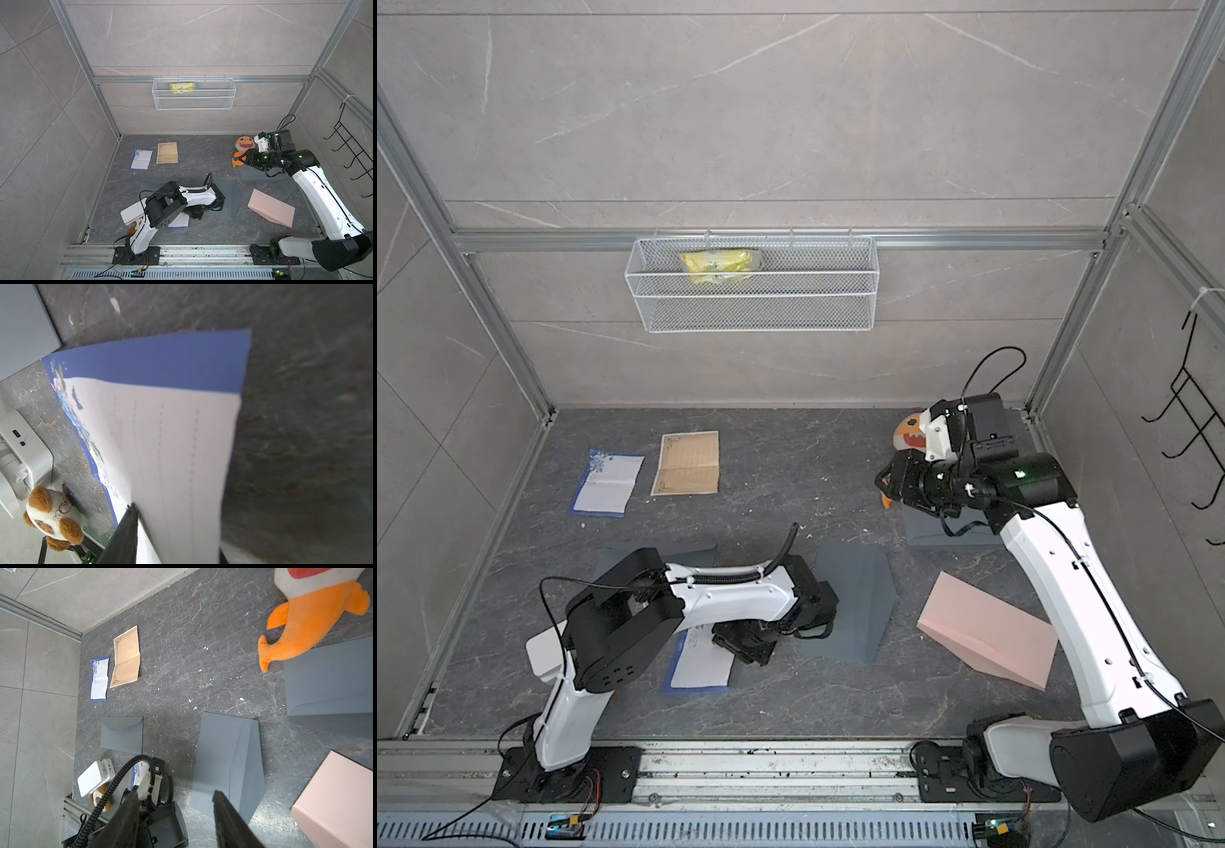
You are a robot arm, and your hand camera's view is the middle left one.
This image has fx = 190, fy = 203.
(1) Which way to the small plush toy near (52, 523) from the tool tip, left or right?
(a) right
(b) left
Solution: (b)
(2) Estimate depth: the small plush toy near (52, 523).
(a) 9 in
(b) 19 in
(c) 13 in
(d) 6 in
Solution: (a)
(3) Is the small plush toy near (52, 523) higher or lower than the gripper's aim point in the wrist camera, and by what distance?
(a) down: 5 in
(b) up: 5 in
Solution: (a)
